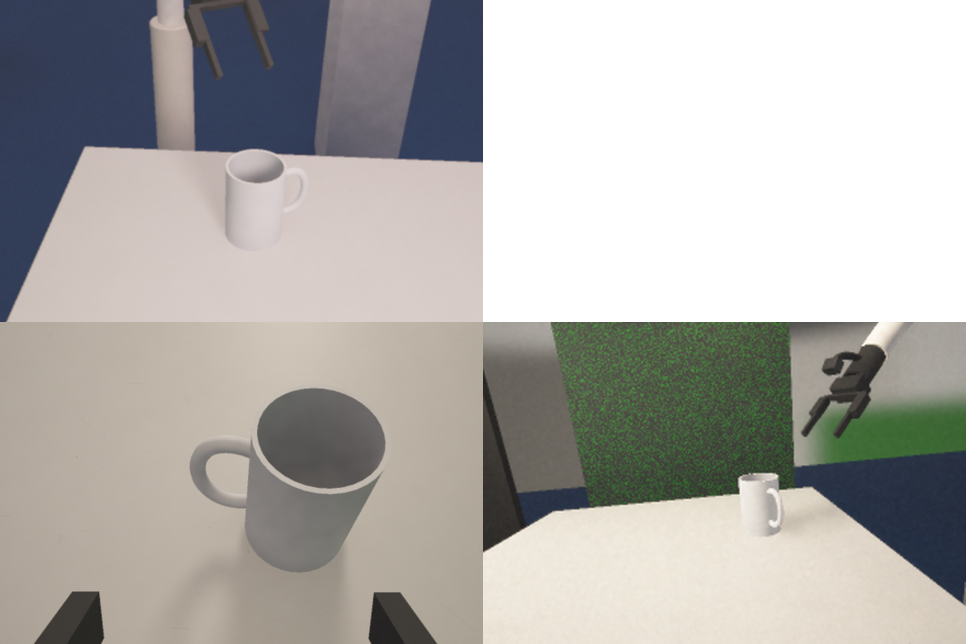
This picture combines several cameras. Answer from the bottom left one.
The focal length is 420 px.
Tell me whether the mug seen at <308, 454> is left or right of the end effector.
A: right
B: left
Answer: A
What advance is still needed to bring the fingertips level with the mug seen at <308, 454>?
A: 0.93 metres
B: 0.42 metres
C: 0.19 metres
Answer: C
